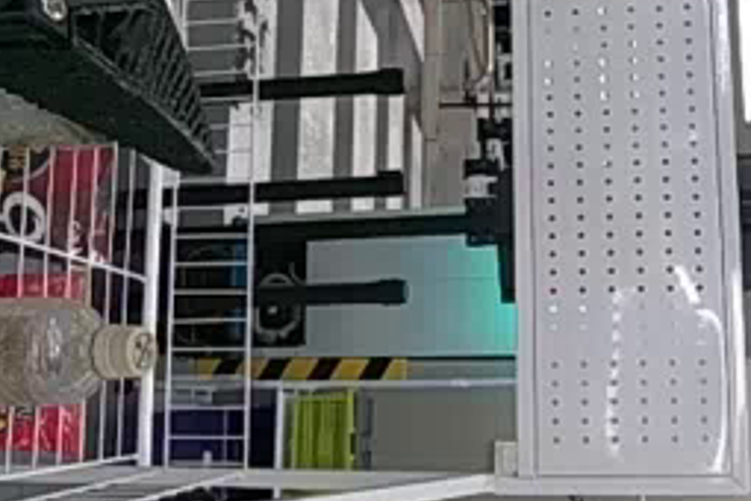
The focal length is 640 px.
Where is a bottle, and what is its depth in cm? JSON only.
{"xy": [27, 352], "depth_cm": 34.6}
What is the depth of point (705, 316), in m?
0.547
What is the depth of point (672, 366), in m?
0.543
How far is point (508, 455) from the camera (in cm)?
211.9
